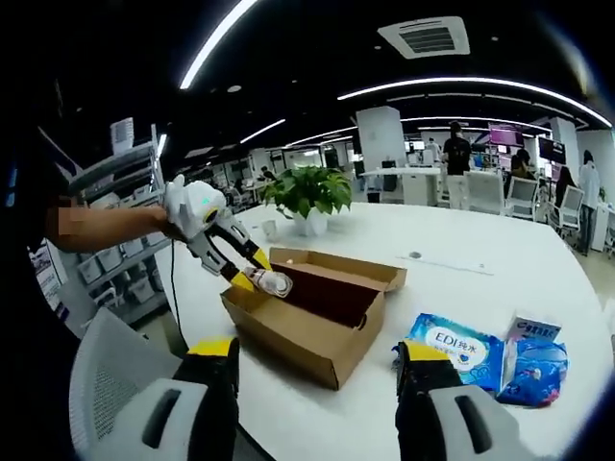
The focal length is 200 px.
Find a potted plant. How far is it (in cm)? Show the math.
Position in the image: (308, 191)
Opposite edges: (287, 170), (328, 214)
Apparent size = sqrt((328 - 287)^2 + (214 - 170)^2) = 60 px
Physical size: about 23.8 cm
Distance = focal length * physical size / apparent size = 200 * 23.8 / 60 = 79.3 cm
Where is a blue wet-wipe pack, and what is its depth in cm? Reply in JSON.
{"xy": [475, 352], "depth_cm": 20.3}
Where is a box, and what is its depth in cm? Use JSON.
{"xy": [323, 327], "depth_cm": 38.0}
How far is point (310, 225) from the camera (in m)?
0.842
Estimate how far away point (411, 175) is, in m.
2.826
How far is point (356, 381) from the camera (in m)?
0.257
